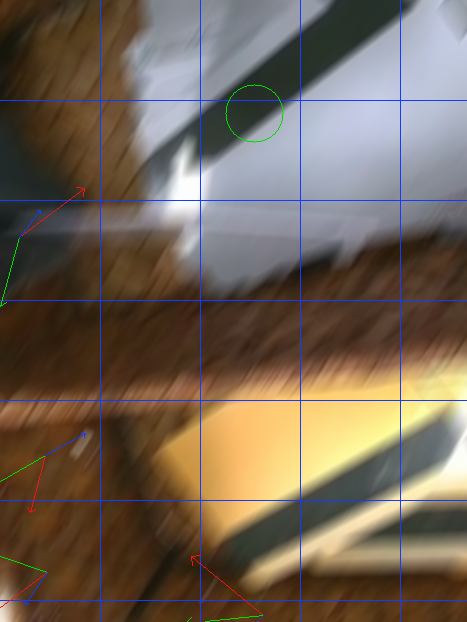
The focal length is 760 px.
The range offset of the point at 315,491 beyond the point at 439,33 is 54 mm.
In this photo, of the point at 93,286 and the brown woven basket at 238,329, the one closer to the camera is the brown woven basket at 238,329.
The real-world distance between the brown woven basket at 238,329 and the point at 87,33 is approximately 101 mm.
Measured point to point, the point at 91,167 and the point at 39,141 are 19 mm apart.
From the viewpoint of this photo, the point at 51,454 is 219 mm away.
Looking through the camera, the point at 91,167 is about 231 mm away.
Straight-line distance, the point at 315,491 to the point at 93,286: 93 mm.
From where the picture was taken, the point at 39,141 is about 233 mm away.
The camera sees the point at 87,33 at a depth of 214 mm.
